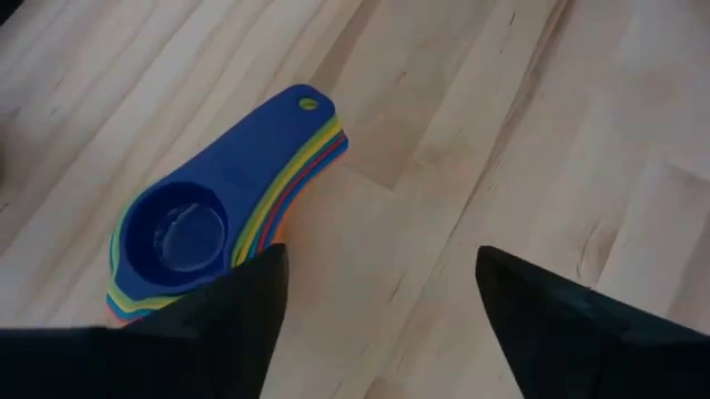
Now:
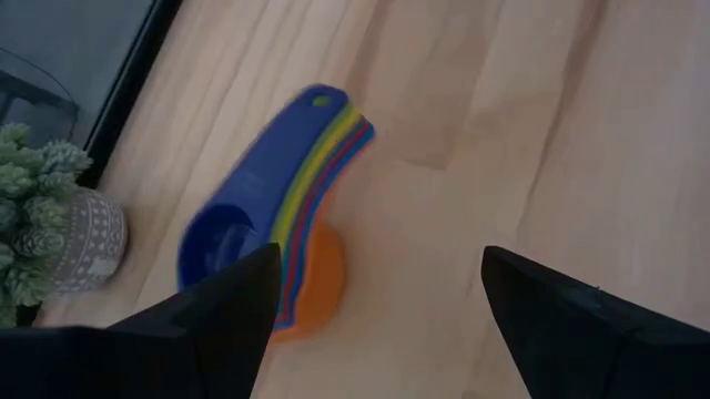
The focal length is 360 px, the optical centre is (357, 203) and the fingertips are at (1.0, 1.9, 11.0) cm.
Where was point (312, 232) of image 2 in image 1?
[278, 228]
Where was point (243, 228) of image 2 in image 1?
[205, 210]
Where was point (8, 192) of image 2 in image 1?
out of view
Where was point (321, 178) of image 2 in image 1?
[296, 181]
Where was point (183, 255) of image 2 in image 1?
[129, 227]
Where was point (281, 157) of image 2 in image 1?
[263, 151]
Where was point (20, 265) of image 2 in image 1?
out of view
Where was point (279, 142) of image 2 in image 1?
[262, 134]
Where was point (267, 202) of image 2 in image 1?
[248, 193]
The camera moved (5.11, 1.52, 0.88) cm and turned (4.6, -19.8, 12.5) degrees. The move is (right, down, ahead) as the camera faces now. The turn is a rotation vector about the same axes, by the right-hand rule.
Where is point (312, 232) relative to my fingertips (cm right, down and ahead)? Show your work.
Match in image 1: (278, 228)
Lens distortion: small
Without the rotation = (278, 228) rotated by (-4.6, 19.8, -12.5) degrees = (413, 260)
Parallax in x = 413 - 312 = 101 px
Pixels from centre = 413 - 357 = 56 px
Depth = (focal length × move right - pixels from centre × move ahead) / parallax = (360 × 5.11 - 56 × 0.88) / 101 = (1839.6 - 49.28) / 101 = 1790.32 / 101 = 17.7 cm
Right of the camera = (x - centre x) × depth / focal length = (312 - 357) × 17.7 / 360 = -2.2 cm
Down from the camera = (y - centre y) × depth / focal length = (232 - 203) × 17.7 / 360 = 1.4 cm
From the fingertips = (right, down, depth) - fingertips = (-2.2, 1.4, 17.7) - (1.0, 1.9, 11.0) = (-3.2, -0.5, 6.7) cm
Between the fingers? no
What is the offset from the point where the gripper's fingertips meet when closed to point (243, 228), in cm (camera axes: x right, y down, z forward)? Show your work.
Match in image 1: (205, 210)
Lens distortion: small
Without the rotation = (205, 210) rotated by (-4.6, 19.8, -12.5) degrees = (344, 255)
Parallax in x = 344 - 243 = 101 px
Pixels from centre = 344 - 357 = -13 px
Depth = (focal length × move right - pixels from centre × move ahead) / parallax = (360 × 5.11 - (-13) × 0.88) / 101 = (1839.6 - (-11.44)) / 101 = 1851.04 / 101 = 18.3 cm
Right of the camera = (x - centre x) × depth / focal length = (243 - 357) × 18.3 / 360 = -5.8 cm
Down from the camera = (y - centre y) × depth / focal length = (228 - 203) × 18.3 / 360 = 1.3 cm
From the fingertips = (right, down, depth) - fingertips = (-5.8, 1.3, 18.3) - (1.0, 1.9, 11.0) = (-6.8, -0.6, 7.3) cm
Between the fingers? no
